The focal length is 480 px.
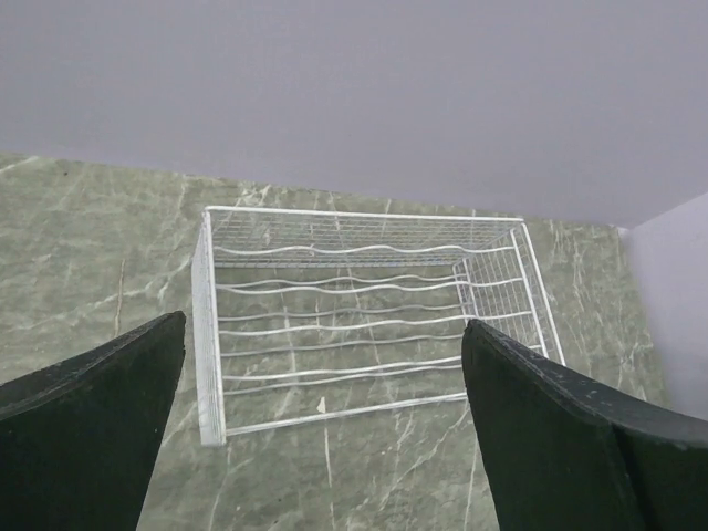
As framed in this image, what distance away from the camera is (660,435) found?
6.3cm

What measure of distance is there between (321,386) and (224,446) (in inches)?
4.98

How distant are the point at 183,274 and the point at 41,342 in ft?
0.505

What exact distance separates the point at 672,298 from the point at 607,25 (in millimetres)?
575

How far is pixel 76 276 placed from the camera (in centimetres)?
49.5

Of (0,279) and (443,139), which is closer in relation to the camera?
(0,279)

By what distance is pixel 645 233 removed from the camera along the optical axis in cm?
88.1

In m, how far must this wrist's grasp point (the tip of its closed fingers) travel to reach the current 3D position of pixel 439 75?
0.401

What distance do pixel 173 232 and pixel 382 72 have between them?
0.296 metres

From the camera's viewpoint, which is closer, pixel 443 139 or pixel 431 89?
pixel 431 89

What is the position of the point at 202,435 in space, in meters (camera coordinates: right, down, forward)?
(-0.154, 0.173, 0.480)

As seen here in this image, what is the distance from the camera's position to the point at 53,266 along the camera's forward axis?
0.490 metres

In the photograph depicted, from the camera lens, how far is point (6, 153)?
512mm

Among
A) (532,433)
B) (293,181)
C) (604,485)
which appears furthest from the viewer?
(293,181)

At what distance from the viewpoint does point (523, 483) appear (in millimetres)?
101

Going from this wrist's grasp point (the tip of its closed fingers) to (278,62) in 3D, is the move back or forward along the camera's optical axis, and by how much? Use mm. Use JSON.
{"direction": "forward", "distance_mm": 295}

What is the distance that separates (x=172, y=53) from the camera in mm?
421

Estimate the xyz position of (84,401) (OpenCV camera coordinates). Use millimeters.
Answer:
(-51, 26, 89)

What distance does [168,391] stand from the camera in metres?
0.135

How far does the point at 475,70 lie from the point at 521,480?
452 mm

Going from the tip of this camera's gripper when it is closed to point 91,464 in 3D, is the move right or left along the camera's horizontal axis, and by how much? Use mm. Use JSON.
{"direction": "left", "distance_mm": 42}

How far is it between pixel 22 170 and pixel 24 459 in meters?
0.557

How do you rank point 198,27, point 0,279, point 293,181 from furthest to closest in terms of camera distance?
point 293,181, point 0,279, point 198,27

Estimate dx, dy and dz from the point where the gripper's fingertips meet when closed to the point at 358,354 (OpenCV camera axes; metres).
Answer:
(0.016, 0.092, 0.443)

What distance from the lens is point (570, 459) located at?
0.082 metres

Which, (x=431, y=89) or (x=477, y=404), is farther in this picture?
(x=431, y=89)

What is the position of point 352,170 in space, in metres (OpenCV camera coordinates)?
(-0.003, -0.124, 0.628)
